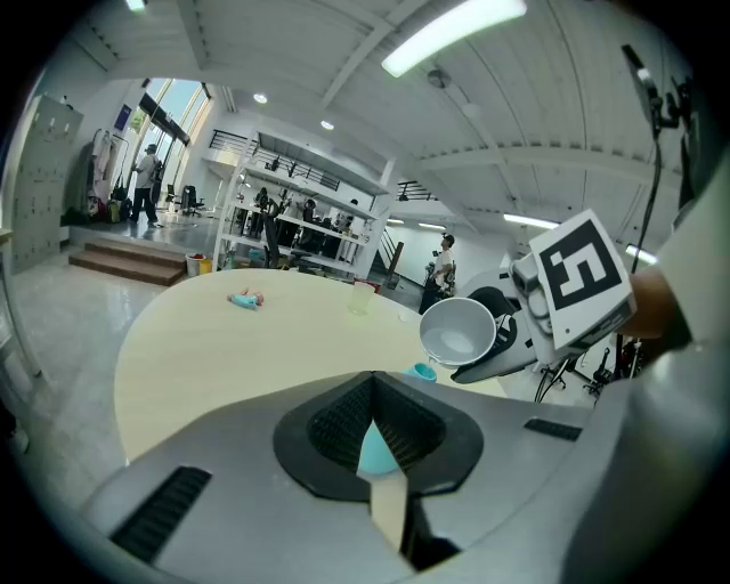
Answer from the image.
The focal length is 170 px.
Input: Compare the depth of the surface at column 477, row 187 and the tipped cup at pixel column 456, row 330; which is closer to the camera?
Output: the tipped cup at pixel column 456, row 330
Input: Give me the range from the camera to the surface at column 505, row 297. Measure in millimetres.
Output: 148 millimetres
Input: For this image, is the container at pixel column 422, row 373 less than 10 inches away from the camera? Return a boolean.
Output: true
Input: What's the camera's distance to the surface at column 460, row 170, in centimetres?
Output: 246 centimetres
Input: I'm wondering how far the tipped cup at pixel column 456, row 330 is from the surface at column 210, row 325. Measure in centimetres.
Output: 42 centimetres
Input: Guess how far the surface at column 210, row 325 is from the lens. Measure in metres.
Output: 0.26 metres
